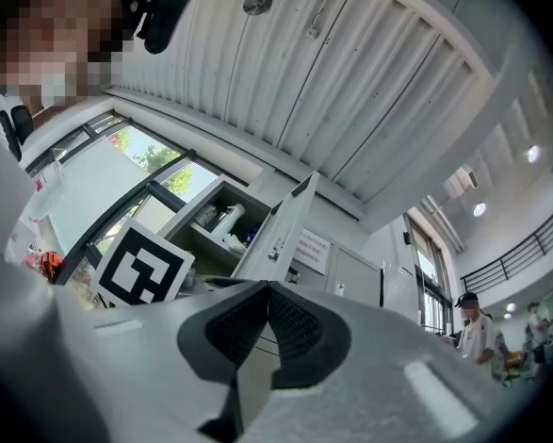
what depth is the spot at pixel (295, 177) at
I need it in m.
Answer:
1.43 m.
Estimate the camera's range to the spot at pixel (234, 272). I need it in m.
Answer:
0.40 m.
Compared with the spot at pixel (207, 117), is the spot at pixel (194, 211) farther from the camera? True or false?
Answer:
False.
